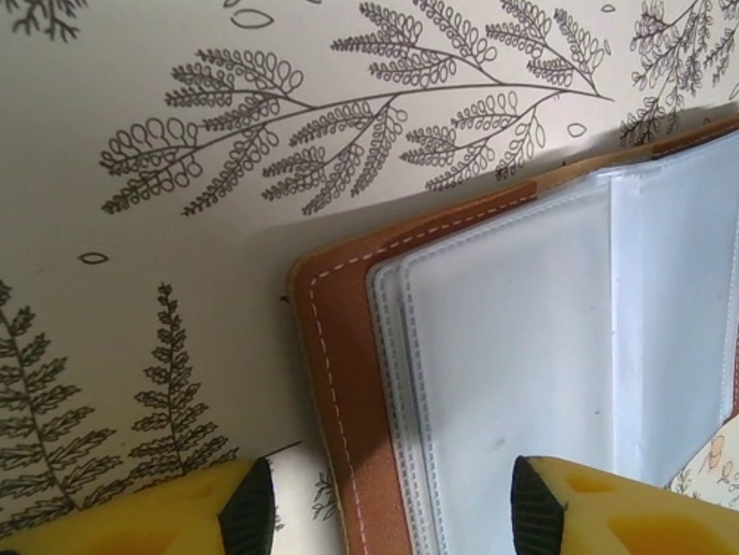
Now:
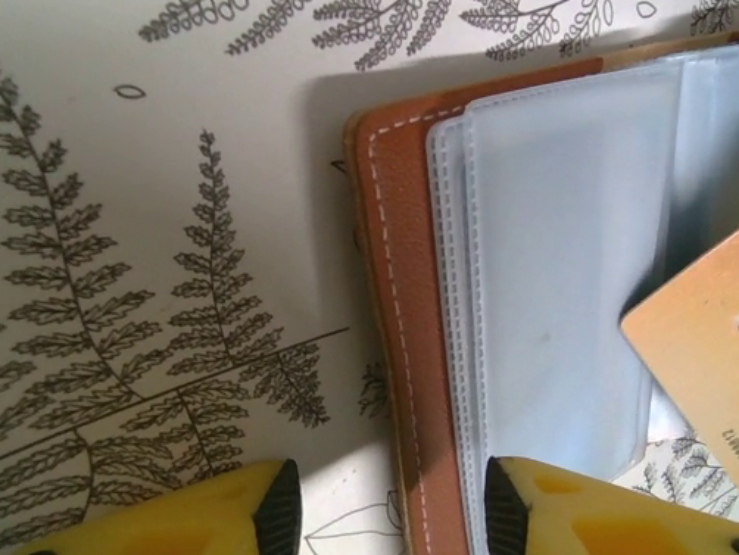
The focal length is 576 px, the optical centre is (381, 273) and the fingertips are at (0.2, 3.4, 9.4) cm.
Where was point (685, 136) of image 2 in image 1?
[619, 244]
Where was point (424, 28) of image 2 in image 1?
[366, 171]
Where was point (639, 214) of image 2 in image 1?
[585, 321]
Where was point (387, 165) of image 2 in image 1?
[330, 302]
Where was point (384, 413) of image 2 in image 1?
[336, 515]
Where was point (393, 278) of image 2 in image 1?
[337, 402]
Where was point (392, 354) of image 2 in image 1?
[337, 467]
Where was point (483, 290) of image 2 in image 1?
[430, 410]
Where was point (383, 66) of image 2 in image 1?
[329, 209]
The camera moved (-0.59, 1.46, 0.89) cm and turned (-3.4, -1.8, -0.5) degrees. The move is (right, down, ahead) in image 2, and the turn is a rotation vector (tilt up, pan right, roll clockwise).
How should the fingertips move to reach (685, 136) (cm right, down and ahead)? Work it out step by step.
Match in image 1: (619, 244)
Lens distortion: small
With the camera's turn undone = (619, 244) rotated by (3.4, 1.8, 0.5) degrees = (642, 211)
Disparity in y = 211 - 136 = 75 px
Pixels from centre = 211 - 273 = -62 px
Depth = (focal length * move down - pixels from centre * move ahead) / disparity = (576 * 1.46 - (-62) * 0.89) / 75 = (840.96 - (-55.18)) / 75 = 896.14 / 75 = 11.9 cm
Right of the camera = (x - centre x) * depth / focal length = (685 - 381) * 11.9 / 576 = 6.3 cm
Down from the camera = (y - centre y) * depth / focal length = (136 - 273) * 11.9 / 576 = -2.8 cm
Offset = (right, down, depth) - fingertips = (6.3, -2.8, 11.9) - (0.2, 3.4, 9.4) = (6.1, -6.2, 2.5) cm
Would the fingertips close on that exact spot? no
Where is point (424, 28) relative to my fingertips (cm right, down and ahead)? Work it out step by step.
Match in image 1: (366, 171)
Lens distortion: small
With the camera's turn undone = (366, 171) rotated by (3.4, 1.8, 0.5) degrees = (385, 135)
Disparity in y = 135 - 28 = 107 px
Pixels from centre = 135 - 273 = -138 px
Depth = (focal length * move down - pixels from centre * move ahead) / disparity = (576 * 1.46 - (-138) * 0.89) / 107 = (840.96 - (-122.82)) / 107 = 963.78 / 107 = 9.0 cm
Right of the camera = (x - centre x) * depth / focal length = (424 - 381) * 9.0 / 576 = 0.7 cm
Down from the camera = (y - centre y) * depth / focal length = (28 - 273) * 9.0 / 576 = -3.8 cm
Offset = (right, down, depth) - fingertips = (0.7, -3.8, 9.0) - (0.2, 3.4, 9.4) = (0.5, -7.2, -0.4) cm
Would the fingertips close on that exact spot? no
